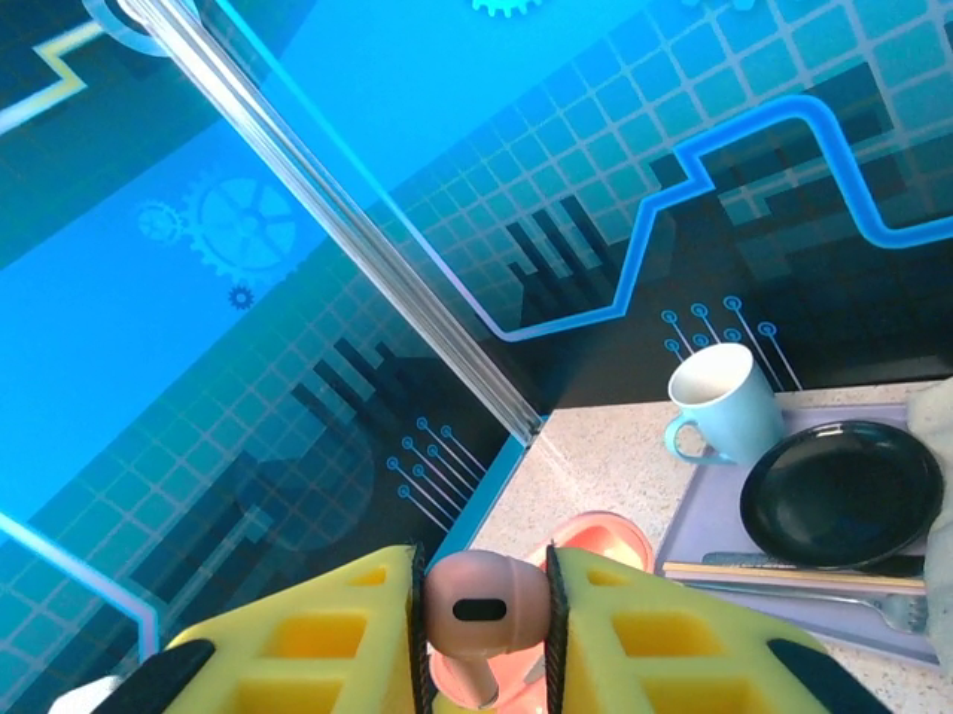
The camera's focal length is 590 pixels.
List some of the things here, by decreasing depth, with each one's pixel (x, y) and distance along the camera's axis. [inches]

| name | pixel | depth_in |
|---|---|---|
| light blue mug | [721, 390] | 22.5 |
| lavender tray | [706, 519] | 21.8 |
| black plate | [846, 494] | 18.5 |
| black knife | [895, 565] | 16.3 |
| metal fork | [903, 613] | 15.3 |

